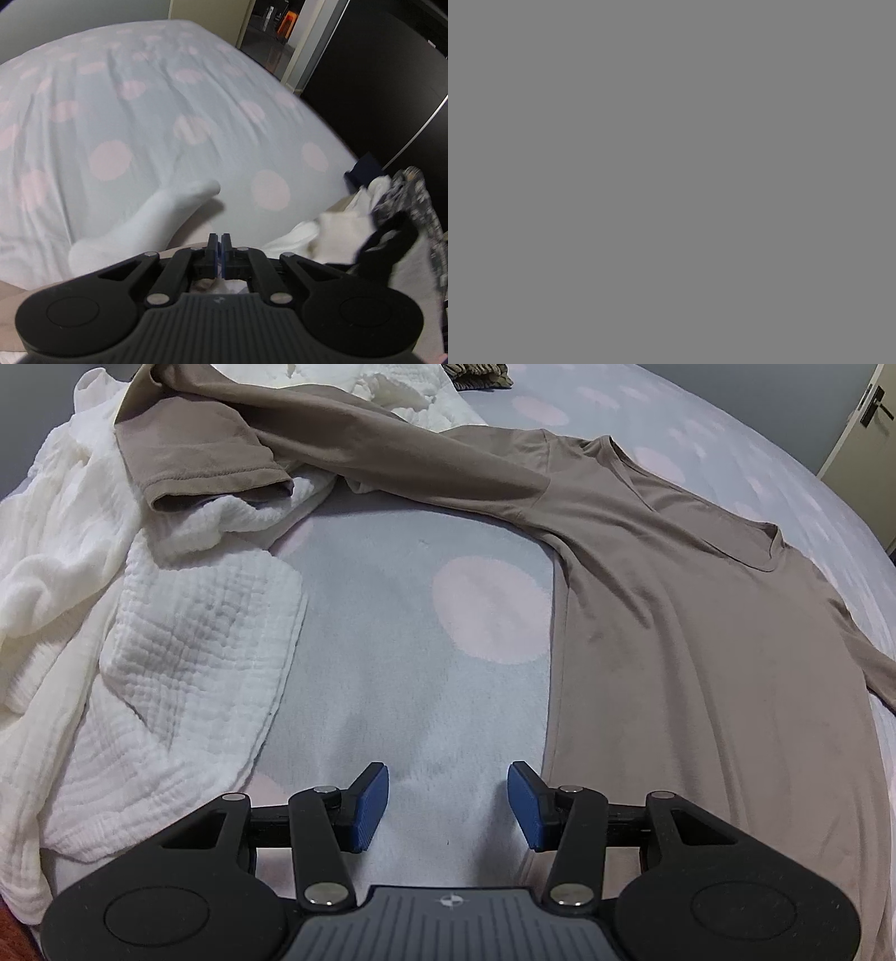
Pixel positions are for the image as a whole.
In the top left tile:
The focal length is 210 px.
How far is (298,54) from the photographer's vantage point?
1.28 metres

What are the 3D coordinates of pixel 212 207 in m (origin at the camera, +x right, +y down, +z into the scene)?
(-0.010, 0.027, 0.298)

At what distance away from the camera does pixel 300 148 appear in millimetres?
422

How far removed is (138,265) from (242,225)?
22.9 cm

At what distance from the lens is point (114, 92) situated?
38.1cm

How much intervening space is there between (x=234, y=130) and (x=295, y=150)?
136 millimetres

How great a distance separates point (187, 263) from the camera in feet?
0.27

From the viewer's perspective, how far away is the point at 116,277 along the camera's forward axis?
70 millimetres

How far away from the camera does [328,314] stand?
45 millimetres

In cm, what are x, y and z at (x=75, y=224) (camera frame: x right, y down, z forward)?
(-19.4, 4.9, 23.3)

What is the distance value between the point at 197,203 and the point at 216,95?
12.03 inches

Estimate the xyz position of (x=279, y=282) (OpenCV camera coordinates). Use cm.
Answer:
(2.1, 3.3, 6.5)

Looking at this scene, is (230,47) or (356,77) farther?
(356,77)

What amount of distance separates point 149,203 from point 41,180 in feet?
0.68

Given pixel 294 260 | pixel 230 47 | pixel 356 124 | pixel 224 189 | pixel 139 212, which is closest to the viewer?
pixel 294 260

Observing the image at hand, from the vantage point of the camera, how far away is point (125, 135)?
1.076 feet

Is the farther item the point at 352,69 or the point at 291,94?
the point at 352,69

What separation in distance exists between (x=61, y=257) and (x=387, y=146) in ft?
5.39

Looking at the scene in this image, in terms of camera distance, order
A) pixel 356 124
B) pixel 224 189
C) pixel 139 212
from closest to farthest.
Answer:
pixel 139 212 → pixel 224 189 → pixel 356 124

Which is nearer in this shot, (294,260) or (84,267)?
(294,260)

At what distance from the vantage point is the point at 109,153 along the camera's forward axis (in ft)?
0.99

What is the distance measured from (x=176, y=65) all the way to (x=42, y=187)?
44.7cm

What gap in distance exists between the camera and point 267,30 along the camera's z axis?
8.414ft
